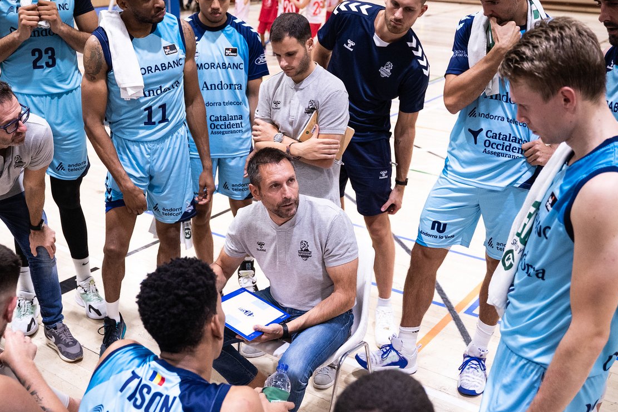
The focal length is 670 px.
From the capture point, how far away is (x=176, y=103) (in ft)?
14.2

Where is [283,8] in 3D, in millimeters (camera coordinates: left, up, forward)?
(538, 4082, 13969)

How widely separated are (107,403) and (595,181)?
1541 millimetres

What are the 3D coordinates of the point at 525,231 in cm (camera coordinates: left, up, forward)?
(-70, -8, 220)

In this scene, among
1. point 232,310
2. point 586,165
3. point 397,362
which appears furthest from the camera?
point 397,362

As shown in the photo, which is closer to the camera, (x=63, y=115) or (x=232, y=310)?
(x=232, y=310)

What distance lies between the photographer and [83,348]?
4300 millimetres

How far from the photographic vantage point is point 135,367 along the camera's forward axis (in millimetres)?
2048

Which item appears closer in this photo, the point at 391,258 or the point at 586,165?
the point at 586,165

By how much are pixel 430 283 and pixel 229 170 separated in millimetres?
1714

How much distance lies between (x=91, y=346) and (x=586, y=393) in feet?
10.6

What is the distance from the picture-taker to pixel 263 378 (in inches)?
141

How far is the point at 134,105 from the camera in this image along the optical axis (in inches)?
163

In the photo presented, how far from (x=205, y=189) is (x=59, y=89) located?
1.21 metres

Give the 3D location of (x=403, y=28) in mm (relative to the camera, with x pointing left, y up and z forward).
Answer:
(-569, 1075, 4129)

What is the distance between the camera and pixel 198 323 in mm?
2110

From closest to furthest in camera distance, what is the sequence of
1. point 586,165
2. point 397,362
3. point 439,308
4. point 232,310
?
point 586,165, point 232,310, point 397,362, point 439,308

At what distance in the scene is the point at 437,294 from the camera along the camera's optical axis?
5.11 m

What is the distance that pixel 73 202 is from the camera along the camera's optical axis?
4606 millimetres

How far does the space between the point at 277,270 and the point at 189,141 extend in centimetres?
157

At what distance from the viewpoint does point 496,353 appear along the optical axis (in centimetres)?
231

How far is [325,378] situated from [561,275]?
2.26 meters

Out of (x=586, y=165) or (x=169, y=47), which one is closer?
(x=586, y=165)
